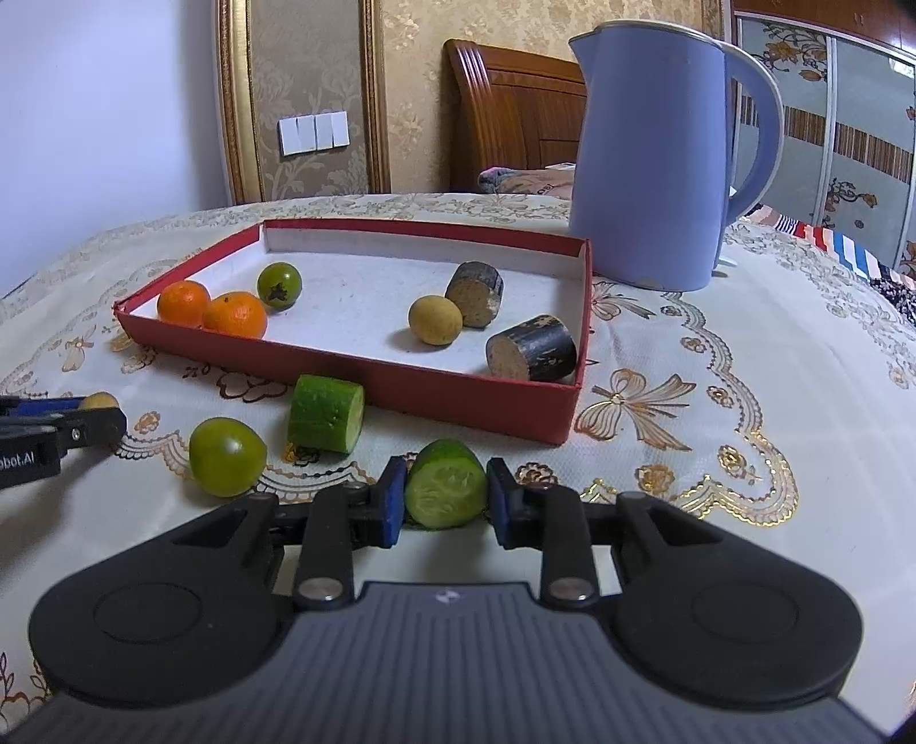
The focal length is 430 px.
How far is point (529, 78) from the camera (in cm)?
112.4
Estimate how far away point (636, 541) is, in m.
0.071
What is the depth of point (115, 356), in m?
0.257
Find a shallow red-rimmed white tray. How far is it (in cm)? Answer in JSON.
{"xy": [364, 272], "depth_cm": 34.5}
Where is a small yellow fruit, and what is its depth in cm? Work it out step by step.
Location: (437, 321)
Endpoints: (408, 320), (462, 320)
Apparent size = 462 - 408 = 54 px
Actual size ≈ 3.1 cm
Distance = focal length × actual size / apparent size = 430 × 3.1 / 54 = 24.7 cm
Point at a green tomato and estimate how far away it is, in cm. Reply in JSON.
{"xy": [227, 455], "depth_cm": 15.2}
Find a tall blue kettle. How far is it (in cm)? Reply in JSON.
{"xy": [653, 205], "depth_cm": 30.1}
